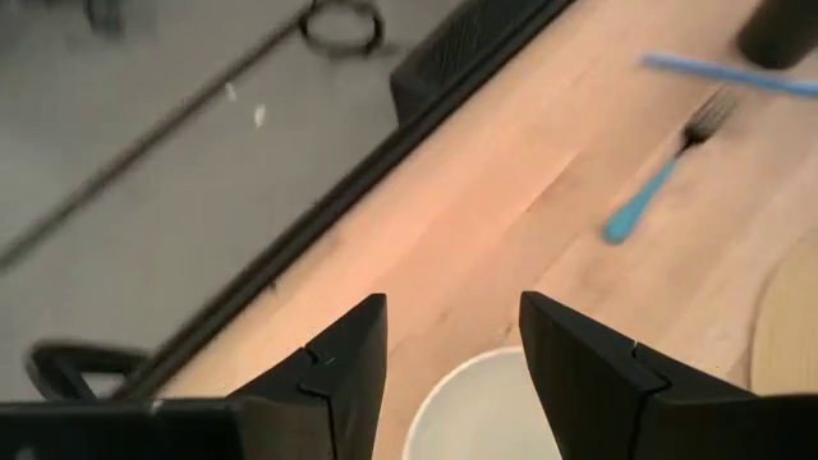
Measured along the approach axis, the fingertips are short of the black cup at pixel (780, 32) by 295 millimetres.
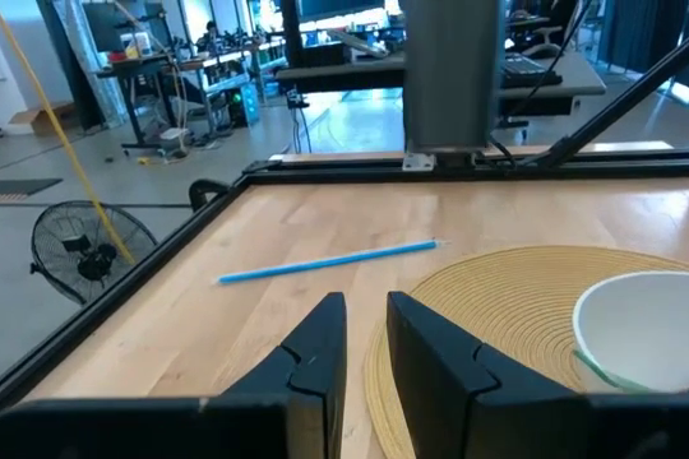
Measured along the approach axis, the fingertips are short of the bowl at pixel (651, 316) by 156 millimetres.
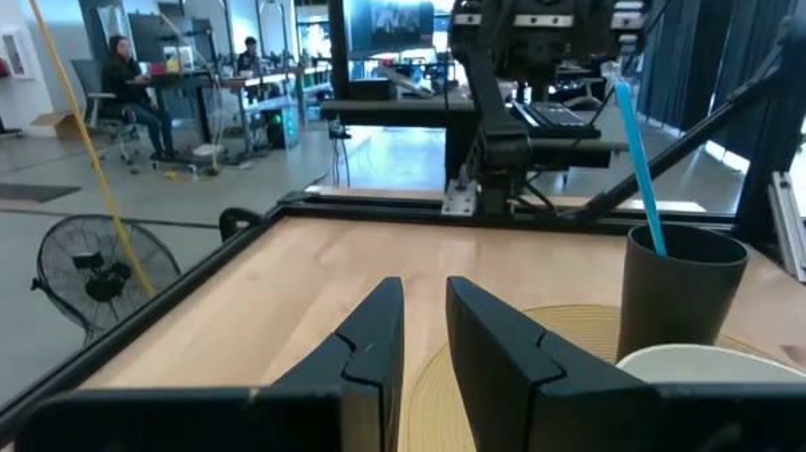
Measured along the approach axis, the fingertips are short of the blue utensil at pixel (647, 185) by 182 millimetres.
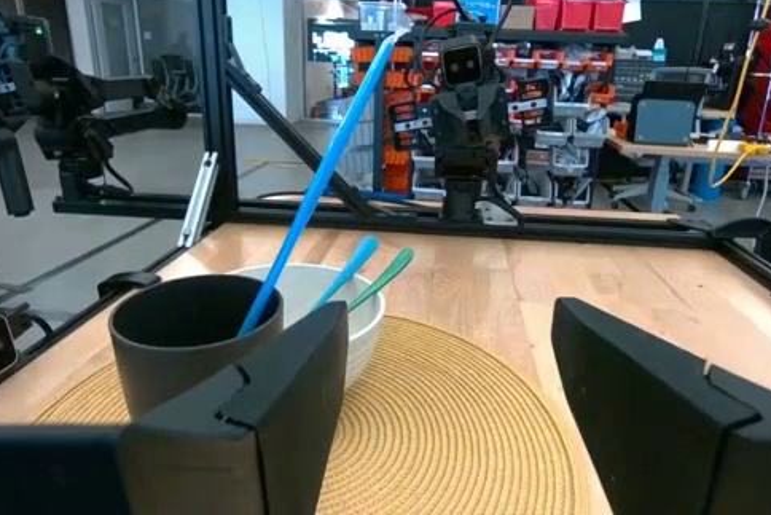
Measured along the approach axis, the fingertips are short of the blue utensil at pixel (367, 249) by 301 millimetres.
